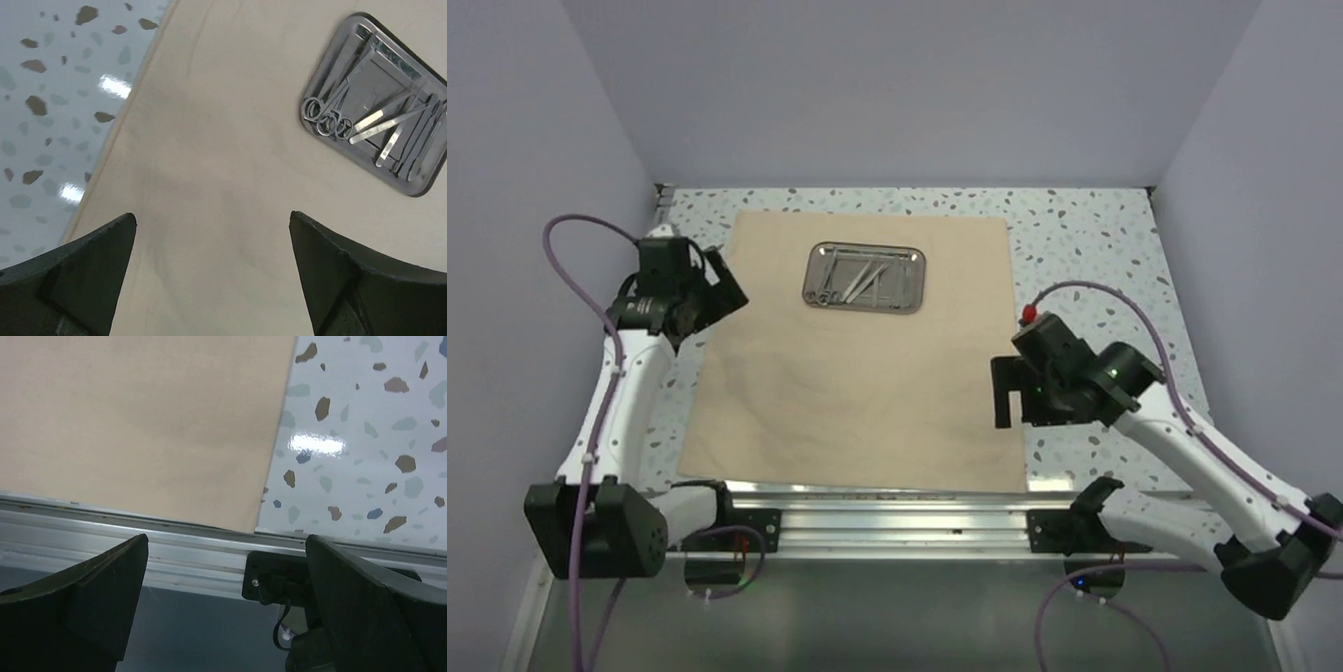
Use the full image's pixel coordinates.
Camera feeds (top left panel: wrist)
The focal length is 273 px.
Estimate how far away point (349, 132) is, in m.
0.36
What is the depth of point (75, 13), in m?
0.26
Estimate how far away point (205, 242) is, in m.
0.33
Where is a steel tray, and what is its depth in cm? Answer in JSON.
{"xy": [377, 76], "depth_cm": 35.8}
